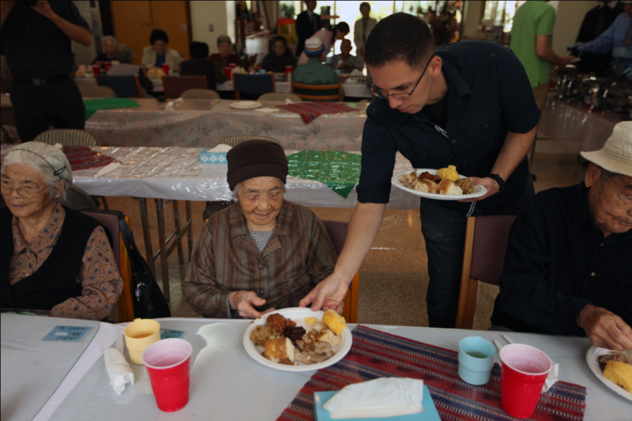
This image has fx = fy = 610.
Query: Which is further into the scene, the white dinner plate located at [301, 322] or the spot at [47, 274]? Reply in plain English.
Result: The spot at [47, 274], it's more distant.
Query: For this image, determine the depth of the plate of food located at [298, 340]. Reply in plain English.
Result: Approximately 5.2 feet.
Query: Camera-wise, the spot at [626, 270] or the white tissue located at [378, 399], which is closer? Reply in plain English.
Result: The nearer one is the white tissue located at [378, 399].
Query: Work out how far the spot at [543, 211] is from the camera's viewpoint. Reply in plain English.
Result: Close to 6.0 feet.
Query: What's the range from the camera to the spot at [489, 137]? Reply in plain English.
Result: Its depth is about 6.9 feet.
